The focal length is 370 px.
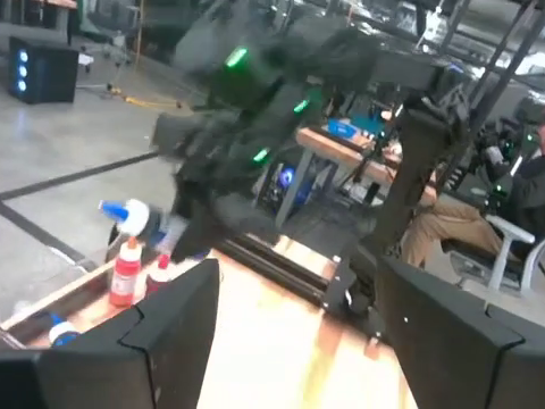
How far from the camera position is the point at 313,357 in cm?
60.1

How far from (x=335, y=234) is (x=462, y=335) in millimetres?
2693

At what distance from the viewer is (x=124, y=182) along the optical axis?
265.5 centimetres

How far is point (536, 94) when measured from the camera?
3.694 meters

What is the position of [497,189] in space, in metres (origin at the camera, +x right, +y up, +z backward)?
(1.332, 0.090, -2.170)

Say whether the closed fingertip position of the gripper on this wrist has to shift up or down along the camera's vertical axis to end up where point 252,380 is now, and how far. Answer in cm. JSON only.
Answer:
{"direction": "down", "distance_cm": 23.0}

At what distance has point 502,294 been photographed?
96.69 inches

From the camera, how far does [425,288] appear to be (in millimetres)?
83

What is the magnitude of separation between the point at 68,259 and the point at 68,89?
2351mm

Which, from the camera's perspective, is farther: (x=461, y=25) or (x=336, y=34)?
(x=461, y=25)

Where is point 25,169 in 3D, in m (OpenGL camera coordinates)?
(-1.615, 0.226, -2.372)

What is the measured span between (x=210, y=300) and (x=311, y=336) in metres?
0.594

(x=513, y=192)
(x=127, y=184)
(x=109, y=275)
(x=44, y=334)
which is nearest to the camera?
(x=44, y=334)

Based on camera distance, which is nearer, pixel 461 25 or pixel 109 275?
pixel 109 275

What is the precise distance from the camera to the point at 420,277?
8.9 centimetres

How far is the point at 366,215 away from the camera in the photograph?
3063mm

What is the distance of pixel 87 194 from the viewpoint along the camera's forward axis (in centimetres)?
237.1

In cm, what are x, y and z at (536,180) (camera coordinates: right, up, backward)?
(149.7, 13.8, -208.0)

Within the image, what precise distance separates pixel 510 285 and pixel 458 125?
2.237m

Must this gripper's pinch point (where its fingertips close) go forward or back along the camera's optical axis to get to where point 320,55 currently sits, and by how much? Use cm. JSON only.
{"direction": "forward", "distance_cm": 24.1}

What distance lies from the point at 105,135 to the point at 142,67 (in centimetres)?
227.9

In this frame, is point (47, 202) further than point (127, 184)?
No

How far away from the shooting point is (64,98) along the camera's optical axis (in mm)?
3503

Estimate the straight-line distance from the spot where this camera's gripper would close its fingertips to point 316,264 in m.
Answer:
0.753

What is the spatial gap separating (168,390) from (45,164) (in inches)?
114.62

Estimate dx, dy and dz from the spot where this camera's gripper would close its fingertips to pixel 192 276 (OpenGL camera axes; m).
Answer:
(-0.029, 0.003, 0.020)

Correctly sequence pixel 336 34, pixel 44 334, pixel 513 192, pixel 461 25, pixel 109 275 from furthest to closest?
pixel 461 25 > pixel 513 192 > pixel 109 275 > pixel 44 334 > pixel 336 34
